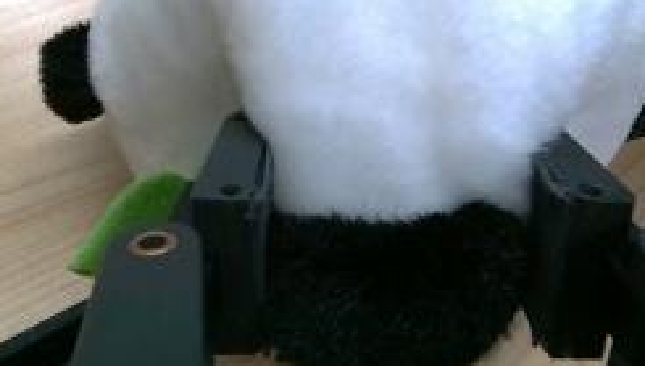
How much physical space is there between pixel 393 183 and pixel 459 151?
0.011m

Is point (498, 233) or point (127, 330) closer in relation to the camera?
point (127, 330)

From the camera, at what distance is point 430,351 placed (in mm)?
79

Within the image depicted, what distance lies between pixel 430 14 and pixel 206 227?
0.137 feet

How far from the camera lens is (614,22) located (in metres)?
0.084

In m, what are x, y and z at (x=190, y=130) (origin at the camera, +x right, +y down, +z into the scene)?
(-0.027, -0.011, 0.118)

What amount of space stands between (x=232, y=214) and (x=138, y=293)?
0.016m

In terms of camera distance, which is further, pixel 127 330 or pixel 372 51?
pixel 372 51

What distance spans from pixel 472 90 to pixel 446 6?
0.040 feet

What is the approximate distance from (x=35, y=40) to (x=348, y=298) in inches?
6.48

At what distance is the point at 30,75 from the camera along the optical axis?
18.4 cm

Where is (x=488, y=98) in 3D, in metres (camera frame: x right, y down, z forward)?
(0.023, -0.012, 0.079)

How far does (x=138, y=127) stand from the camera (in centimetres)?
12.8

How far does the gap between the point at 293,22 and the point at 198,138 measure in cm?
4.7

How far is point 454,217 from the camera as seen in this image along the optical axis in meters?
0.085

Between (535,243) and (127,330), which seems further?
(535,243)

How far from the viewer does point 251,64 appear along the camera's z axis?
0.085 m

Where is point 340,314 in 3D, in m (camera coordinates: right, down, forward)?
(0.003, 0.018, 0.081)

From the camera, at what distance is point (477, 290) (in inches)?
3.20

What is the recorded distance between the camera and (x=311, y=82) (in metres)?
0.082

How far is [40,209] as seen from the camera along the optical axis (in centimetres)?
16.0
